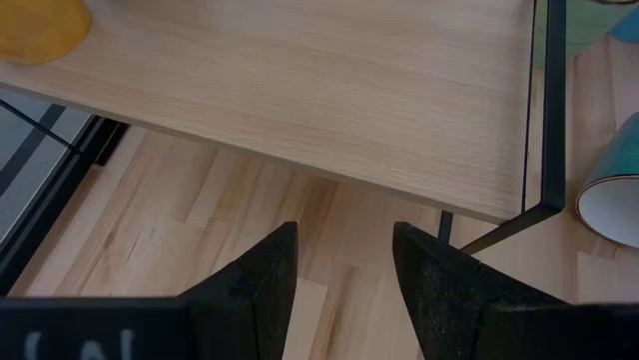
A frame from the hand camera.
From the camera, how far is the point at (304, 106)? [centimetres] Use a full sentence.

In camera coordinates, the point at (304, 106) has a depth of 22.0 cm.

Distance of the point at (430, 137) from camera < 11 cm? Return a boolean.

false

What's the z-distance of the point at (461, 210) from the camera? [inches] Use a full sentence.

The estimated depth of the point at (461, 210) from the camera is 7.6 in.

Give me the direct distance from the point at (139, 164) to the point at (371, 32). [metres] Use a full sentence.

The estimated distance from the point at (371, 32) to the point at (139, 164) is 0.289 m.

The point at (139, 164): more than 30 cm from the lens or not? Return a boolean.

true

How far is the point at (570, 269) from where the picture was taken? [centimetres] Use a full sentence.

The point at (570, 269) lies at roughly 31.9 cm from the camera.

